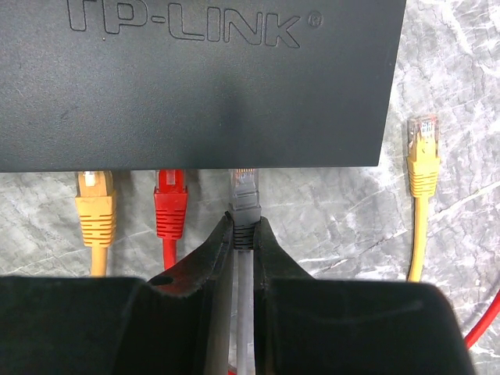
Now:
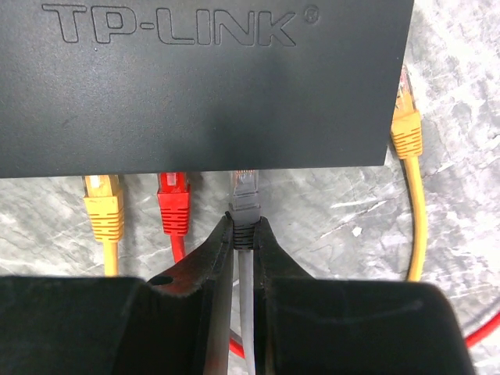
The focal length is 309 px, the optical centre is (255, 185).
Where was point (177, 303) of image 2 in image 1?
on the gripper
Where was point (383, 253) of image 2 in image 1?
hidden
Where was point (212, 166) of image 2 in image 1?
moved
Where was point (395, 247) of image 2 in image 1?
hidden
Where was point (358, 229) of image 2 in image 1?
hidden
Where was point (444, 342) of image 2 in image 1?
on the gripper
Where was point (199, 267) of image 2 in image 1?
on the gripper
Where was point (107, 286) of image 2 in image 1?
on the gripper
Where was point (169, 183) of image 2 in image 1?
moved
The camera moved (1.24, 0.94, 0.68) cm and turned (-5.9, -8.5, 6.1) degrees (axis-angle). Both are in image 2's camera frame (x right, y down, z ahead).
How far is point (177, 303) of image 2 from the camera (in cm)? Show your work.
Match in image 1: it moves with the camera, so can't triangulate
Depth by eye ≈ 4.4 cm
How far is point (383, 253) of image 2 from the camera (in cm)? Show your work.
Match in image 1: hidden, so can't triangulate
Depth by eye ≈ 17.7 cm
